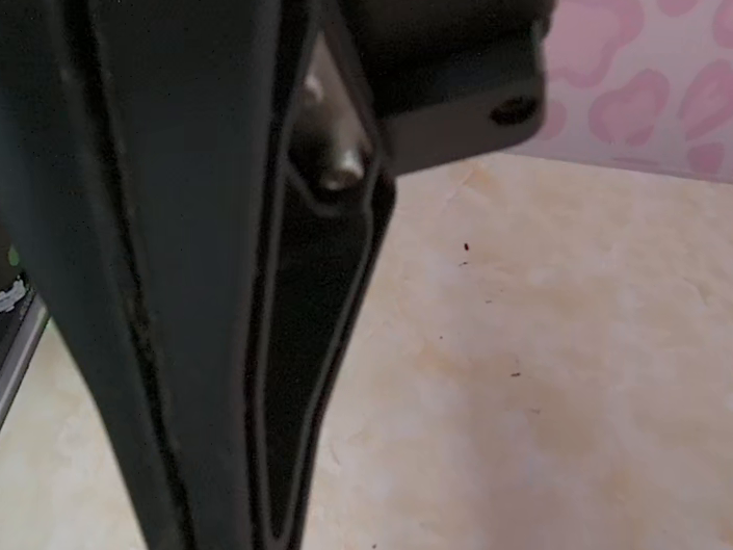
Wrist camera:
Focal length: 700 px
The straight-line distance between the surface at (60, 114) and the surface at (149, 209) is 1.4 cm.
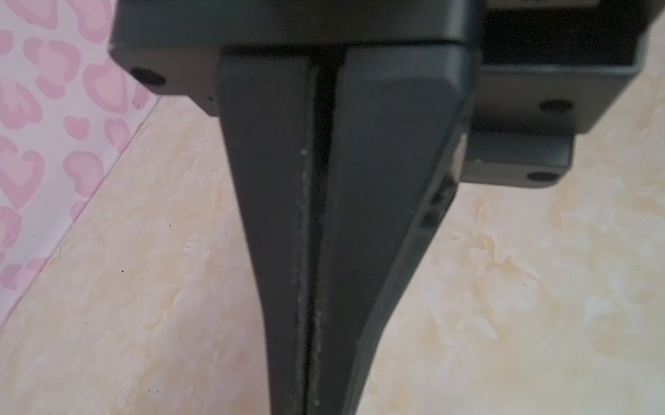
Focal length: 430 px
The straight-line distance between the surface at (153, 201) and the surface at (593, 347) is 45.4 cm.
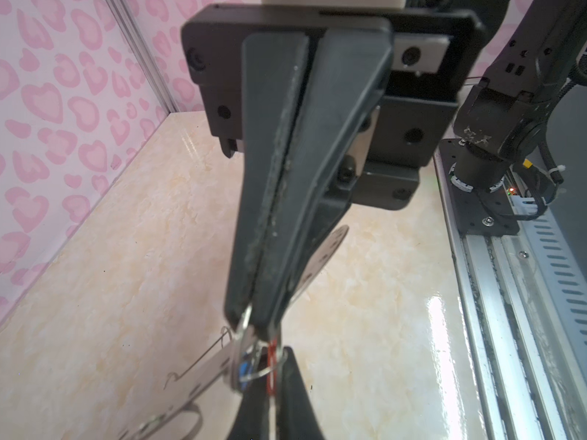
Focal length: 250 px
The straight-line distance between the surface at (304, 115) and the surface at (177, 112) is 82.8 cm.
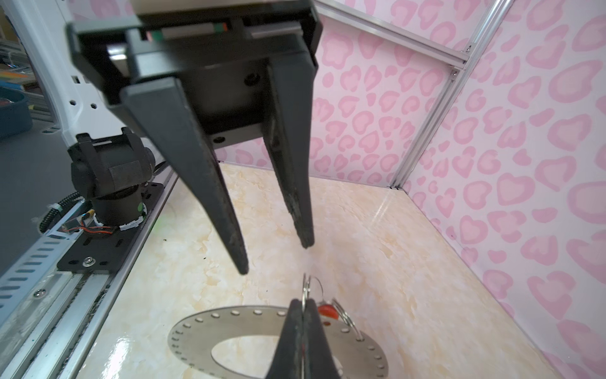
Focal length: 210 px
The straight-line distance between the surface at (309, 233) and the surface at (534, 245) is 59.7 cm.
